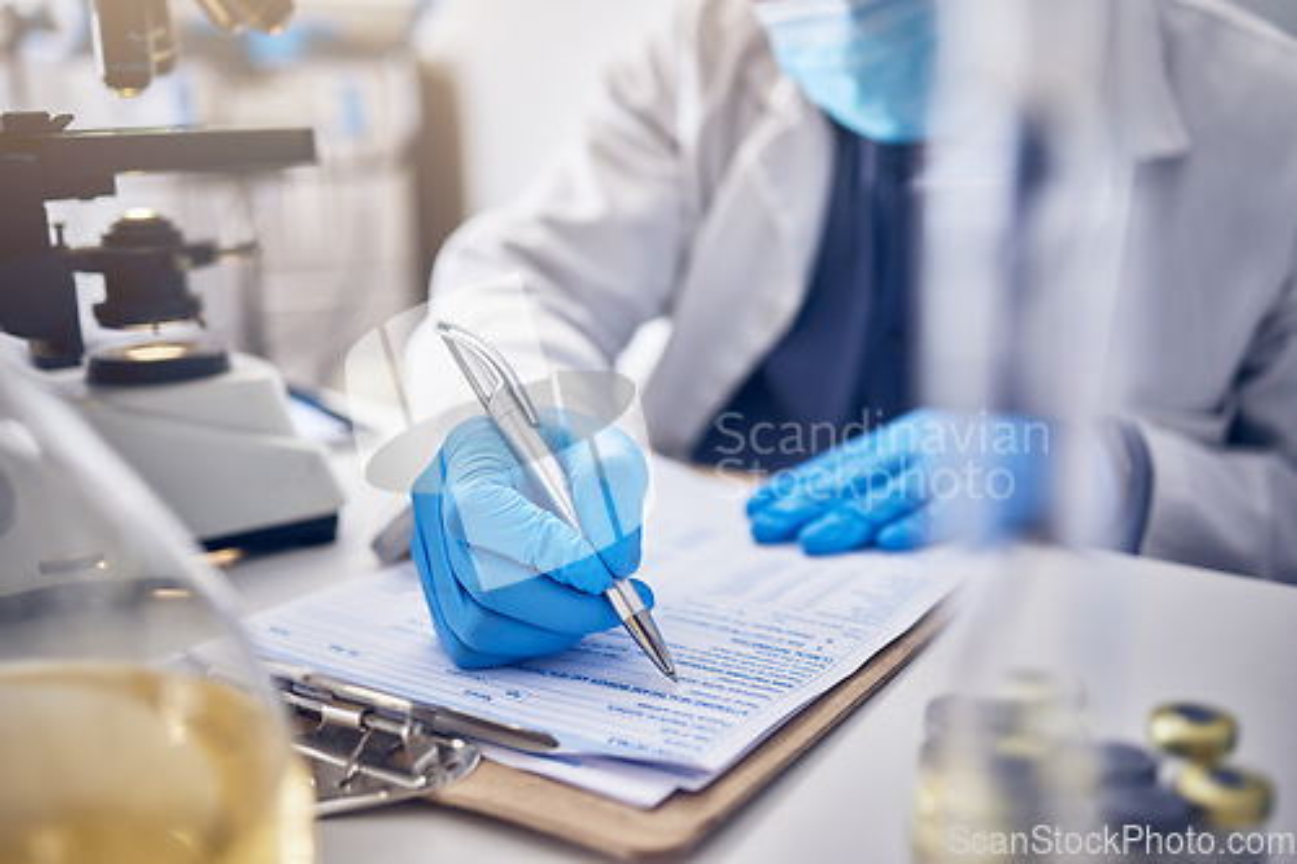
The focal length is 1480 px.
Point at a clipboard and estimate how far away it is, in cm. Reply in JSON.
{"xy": [680, 808], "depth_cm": 44.7}
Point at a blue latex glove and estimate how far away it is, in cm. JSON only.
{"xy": [914, 486], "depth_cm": 67.9}
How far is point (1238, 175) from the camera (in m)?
0.884
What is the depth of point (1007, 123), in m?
0.897
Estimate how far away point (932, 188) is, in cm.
95.7
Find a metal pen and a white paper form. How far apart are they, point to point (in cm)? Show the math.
Metal pen: at (543, 468), depth ~ 51.2 cm
White paper form: at (608, 681), depth ~ 51.3 cm
Gap across the image ~ 7.7 cm
Depth gap = 51.3 - 51.2 = 0.1 cm
Total distance = sqrt(gap across the image**2 + depth gap**2) = sqrt(7.7**2 + 0.1**2) = 7.7 cm
